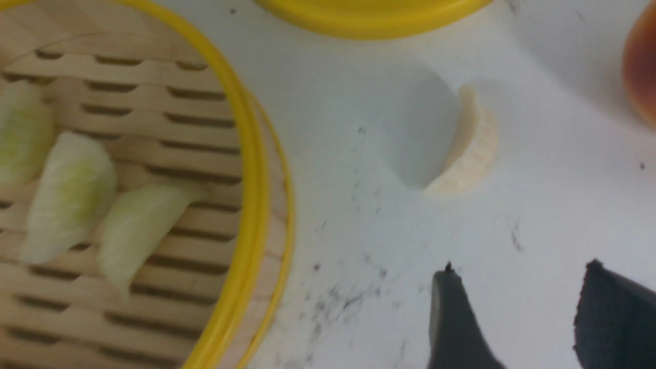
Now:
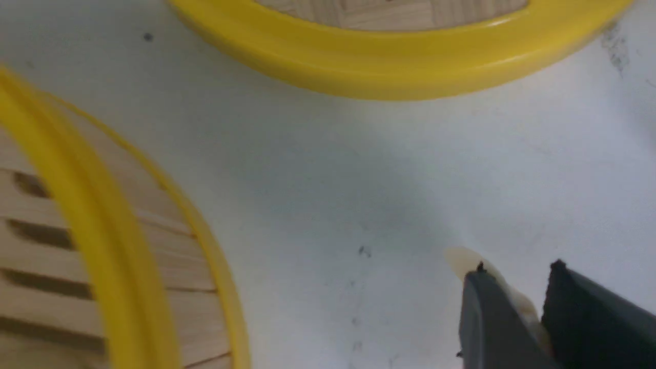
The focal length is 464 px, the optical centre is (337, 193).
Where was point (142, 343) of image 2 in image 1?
[258, 157]
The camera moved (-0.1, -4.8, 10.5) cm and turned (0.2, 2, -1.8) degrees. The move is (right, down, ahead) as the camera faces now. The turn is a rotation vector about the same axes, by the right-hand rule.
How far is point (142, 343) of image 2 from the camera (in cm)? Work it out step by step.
Match in image 1: (258, 157)
Lens distortion: small
With the camera's turn undone = (258, 157) rotated by (-0.2, -2, 1.8) degrees = (242, 156)
Disparity in y = 156 − 343 = -187 px
Pixels from centre = 156 − 193 = -37 px
Depth = (focal length × move down − pixels from centre × move ahead) ÷ disparity = (464 × (-4.8) − (-37) × 10.5) ÷ (-187) = (-2227.2 − (-388.5)) ÷ (-187) = -1838.7 ÷ (-187) = 9.8 cm
